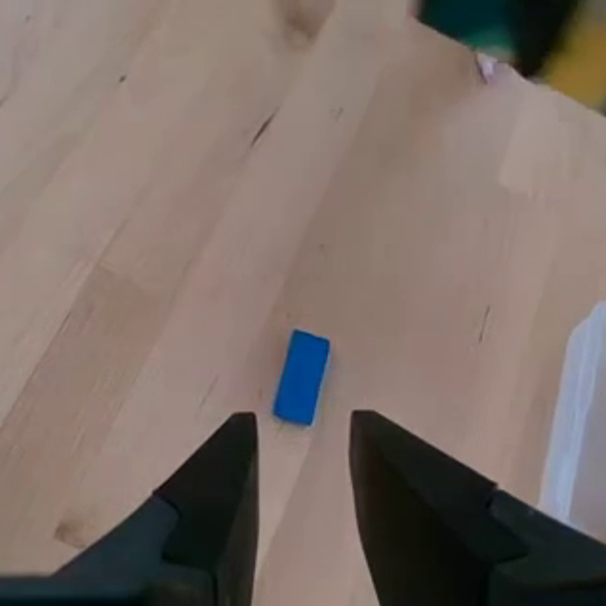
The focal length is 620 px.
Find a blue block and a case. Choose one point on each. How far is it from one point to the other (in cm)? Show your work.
Blue block: pixel (302, 376), depth: about 32.0 cm
Case: pixel (597, 410), depth: about 33.8 cm
Gap in the image plane: about 16.7 cm
Depth gap = 33.8 - 32.0 = 1.8 cm
Total distance = sqrt(gap in the image plane^2 + depth gap^2) = sqrt(16.7^2 + 1.8^2) = 16.8 cm
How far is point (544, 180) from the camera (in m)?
0.39
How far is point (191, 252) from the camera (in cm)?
34.0
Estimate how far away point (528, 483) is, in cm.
32.4
